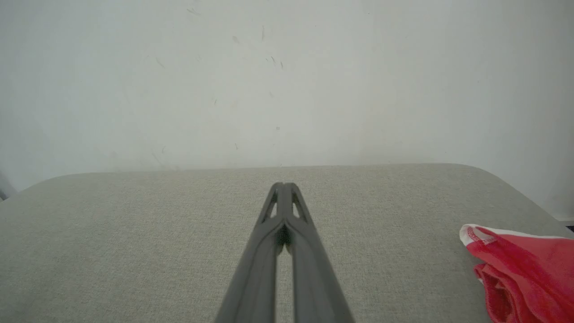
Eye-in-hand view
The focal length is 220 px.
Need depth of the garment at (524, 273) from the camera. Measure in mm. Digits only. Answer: 189
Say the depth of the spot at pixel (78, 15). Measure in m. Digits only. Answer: 0.499
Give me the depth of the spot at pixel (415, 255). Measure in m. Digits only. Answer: 0.245
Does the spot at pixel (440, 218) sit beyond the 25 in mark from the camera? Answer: no
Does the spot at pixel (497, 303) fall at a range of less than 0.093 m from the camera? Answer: no
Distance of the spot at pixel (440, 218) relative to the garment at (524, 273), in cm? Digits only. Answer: 11.4
